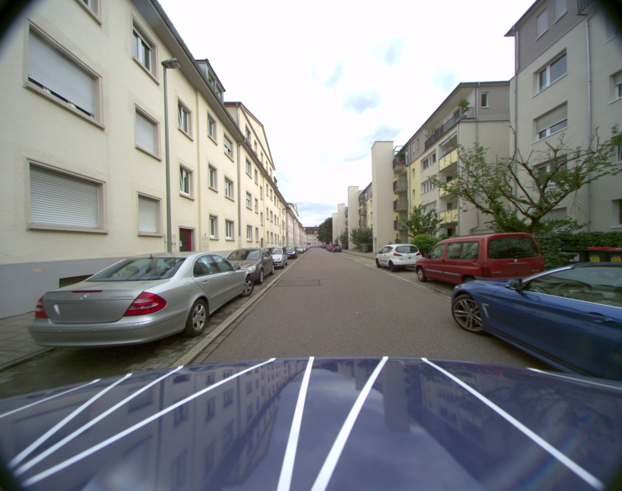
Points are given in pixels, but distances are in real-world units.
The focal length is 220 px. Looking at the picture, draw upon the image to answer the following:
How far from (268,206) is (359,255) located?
1405 centimetres

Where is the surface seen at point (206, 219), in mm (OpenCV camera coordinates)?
(-6135, -1684, 12708)

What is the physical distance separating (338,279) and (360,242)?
3246 cm

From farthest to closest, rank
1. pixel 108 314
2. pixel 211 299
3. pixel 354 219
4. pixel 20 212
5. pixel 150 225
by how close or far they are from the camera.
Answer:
pixel 354 219 > pixel 150 225 > pixel 20 212 > pixel 211 299 > pixel 108 314

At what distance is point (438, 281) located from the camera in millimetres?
7550

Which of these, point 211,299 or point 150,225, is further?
point 150,225

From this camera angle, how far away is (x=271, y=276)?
36.8 ft

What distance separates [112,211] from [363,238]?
124 ft

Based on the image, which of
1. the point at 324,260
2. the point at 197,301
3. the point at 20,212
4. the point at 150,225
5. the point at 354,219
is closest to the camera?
the point at 197,301

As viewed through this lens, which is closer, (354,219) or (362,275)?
(362,275)

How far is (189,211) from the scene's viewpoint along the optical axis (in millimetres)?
11163

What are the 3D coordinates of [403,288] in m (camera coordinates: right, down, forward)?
(3.50, 1.53, 8.33)

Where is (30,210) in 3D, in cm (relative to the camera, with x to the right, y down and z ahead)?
(-637, -85, 493)

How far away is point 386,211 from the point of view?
31.5m

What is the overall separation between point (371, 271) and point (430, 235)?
10849mm

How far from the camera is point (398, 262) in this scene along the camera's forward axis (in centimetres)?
1143

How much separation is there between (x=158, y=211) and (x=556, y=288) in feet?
36.7

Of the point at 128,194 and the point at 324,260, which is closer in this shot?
the point at 128,194

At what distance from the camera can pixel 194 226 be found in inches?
455

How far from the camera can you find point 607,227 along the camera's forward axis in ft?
31.9

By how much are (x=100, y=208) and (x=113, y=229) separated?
2.26 feet

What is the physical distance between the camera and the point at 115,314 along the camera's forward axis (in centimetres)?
268

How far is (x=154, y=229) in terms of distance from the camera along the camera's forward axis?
28.8 feet
